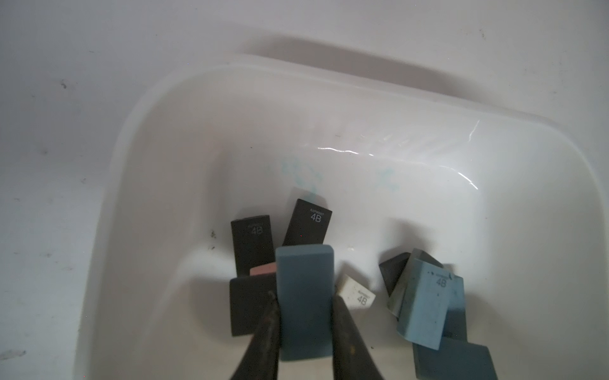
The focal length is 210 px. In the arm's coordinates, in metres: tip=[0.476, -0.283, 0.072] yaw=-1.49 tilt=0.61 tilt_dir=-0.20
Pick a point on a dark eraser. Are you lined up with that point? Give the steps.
Dark eraser: at (309, 220)
Going straight down, the gripper lands at: (303, 306)
Gap right in the picture ~ 0.013 m
Gap up in the picture ~ 0.034 m
Picture right, in the arm's axes = (cos(yaw), sin(yaw)) = (cos(-1.49), sin(-1.49)) = (0.081, -0.997)
Picture up, in the arm's axes = (-sin(yaw), cos(yaw)) = (0.997, 0.081)
Move = gap right * picture right + gap up * picture up = 0.013 * (0.081, -0.997) + 0.034 * (0.997, 0.081) = (0.035, -0.010) m
New position = tip + move = (0.476, -0.283) + (0.035, -0.010) = (0.511, -0.293) m
Distance to move = sqrt(0.035**2 + (-0.010)**2) = 0.036 m
Lined up (within 0.02 m)? 0.036 >= 0.02, so no
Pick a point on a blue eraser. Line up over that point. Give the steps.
Blue eraser: at (305, 263)
Going straight down, the gripper lands at: (303, 306)
Gap right in the picture ~ -0.001 m
Gap up in the picture ~ 0.020 m
Picture right, in the arm's axes = (cos(yaw), sin(yaw)) = (cos(-1.49), sin(-1.49)) = (0.081, -0.997)
Picture up, in the arm's axes = (-sin(yaw), cos(yaw)) = (0.997, 0.081)
Move = gap right * picture right + gap up * picture up = -0.001 * (0.081, -0.997) + 0.020 * (0.997, 0.081) = (0.020, 0.003) m
New position = tip + move = (0.476, -0.283) + (0.020, 0.003) = (0.496, -0.280) m
Distance to move = sqrt(0.020**2 + 0.003**2) = 0.02022 m
Lined up to begin with (within 0.02 m)? 0.02022 >= 0.02, so no
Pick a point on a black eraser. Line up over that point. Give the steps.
Black eraser: at (248, 289)
Going straight down, the gripper lands at: (303, 306)
Gap right in the picture ~ -0.025 m
Gap up in the picture ~ 0.003 m
Picture right, in the arm's axes = (cos(yaw), sin(yaw)) = (cos(-1.49), sin(-1.49)) = (0.081, -0.997)
Picture up, in the arm's axes = (-sin(yaw), cos(yaw)) = (0.997, 0.081)
Move = gap right * picture right + gap up * picture up = -0.025 * (0.081, -0.997) + 0.003 * (0.997, 0.081) = (0.001, 0.025) m
New position = tip + move = (0.476, -0.283) + (0.001, 0.025) = (0.477, -0.258) m
Distance to move = sqrt(0.001**2 + 0.025**2) = 0.025 m
Lined up to begin with (within 0.02 m)? 0.025 >= 0.02, so no
